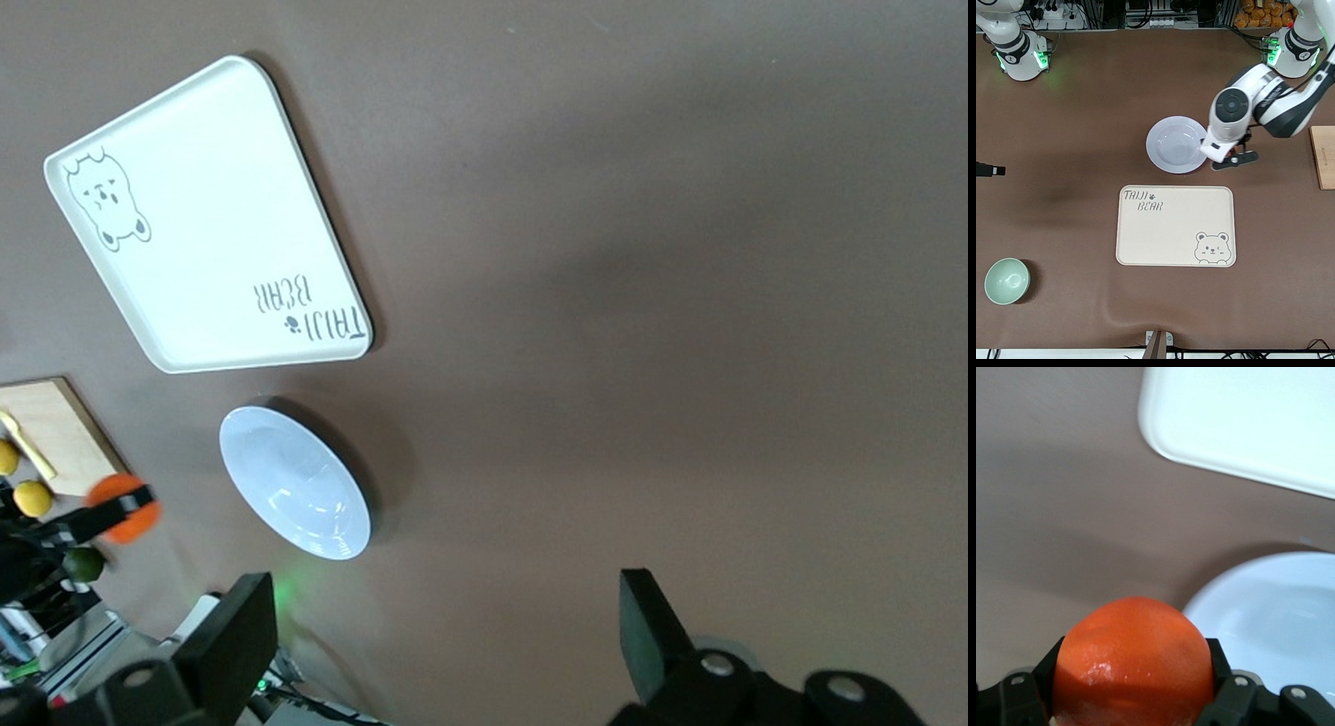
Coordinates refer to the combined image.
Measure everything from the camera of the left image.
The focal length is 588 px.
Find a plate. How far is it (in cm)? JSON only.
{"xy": [295, 484], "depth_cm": 71.0}
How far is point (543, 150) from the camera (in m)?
0.382
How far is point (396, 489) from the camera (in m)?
0.639
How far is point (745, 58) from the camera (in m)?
0.307
